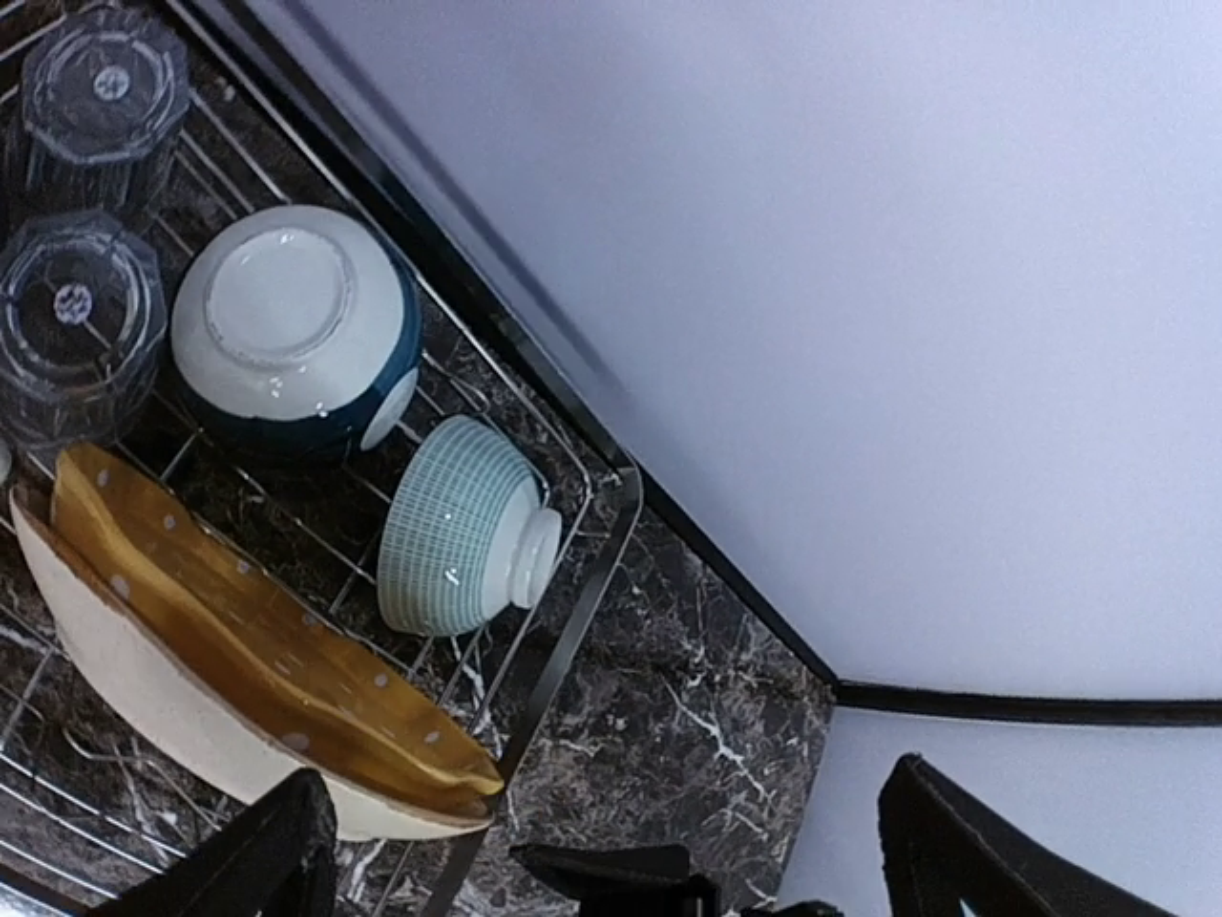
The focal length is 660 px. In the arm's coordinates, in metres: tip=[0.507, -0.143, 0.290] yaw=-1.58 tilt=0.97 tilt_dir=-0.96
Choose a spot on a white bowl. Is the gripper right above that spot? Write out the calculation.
White bowl: at (294, 329)
Where the gripper would land: (178, 608)
Gap right in the image ≈ 0.015 m
Gap up in the image ≈ 0.112 m
Image right, in the arm's axes = (cos(yaw), sin(yaw)) = (cos(-1.58), sin(-1.58)) = (-0.009, -1.000)
Image up, in the arm's axes = (-sin(yaw), cos(yaw)) = (1.000, -0.009)
Move = gap right * image right + gap up * image up = 0.015 * (-0.009, -1.000) + 0.112 * (1.000, -0.009) = (0.112, -0.016) m
New position = tip + move = (0.507, -0.143) + (0.112, -0.016) = (0.619, -0.159) m
Length of the move = sqrt(0.112^2 + (-0.016)^2) = 0.113 m
Lined up (within 0.02 m)? 0.113 >= 0.02, so no
